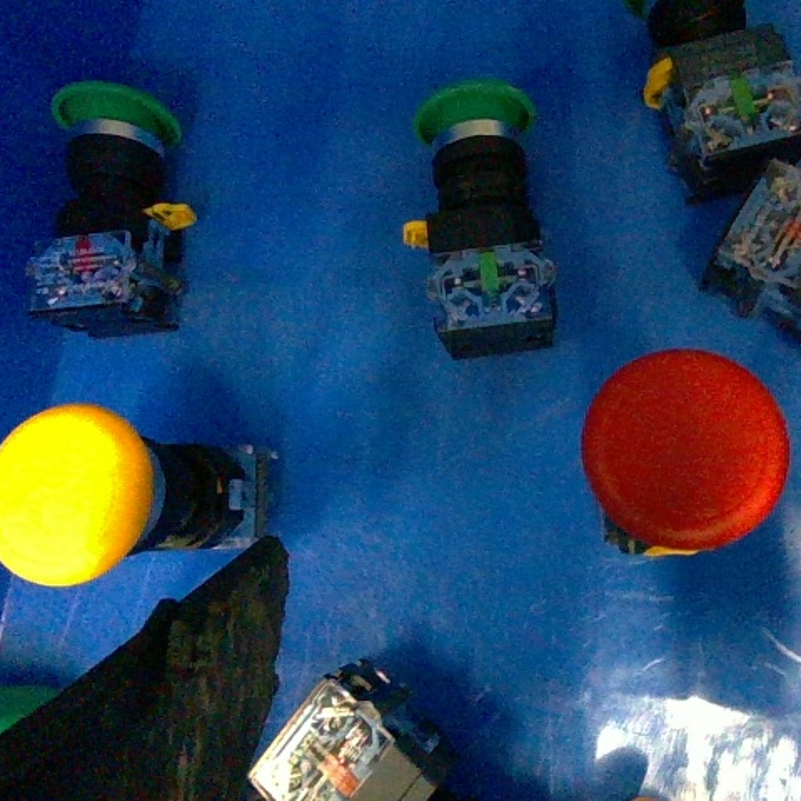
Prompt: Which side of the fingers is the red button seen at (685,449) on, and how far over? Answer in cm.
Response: Just about 2.5 centimeters right.

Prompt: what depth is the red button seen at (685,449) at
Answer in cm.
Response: The camera is 11.6 centimeters from the red button seen at (685,449).

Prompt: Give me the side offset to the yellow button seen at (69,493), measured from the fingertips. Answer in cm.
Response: Probably 9.2 centimeters left.

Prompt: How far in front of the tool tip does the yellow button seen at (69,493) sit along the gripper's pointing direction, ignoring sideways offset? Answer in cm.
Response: Approx. 2.7 centimeters.

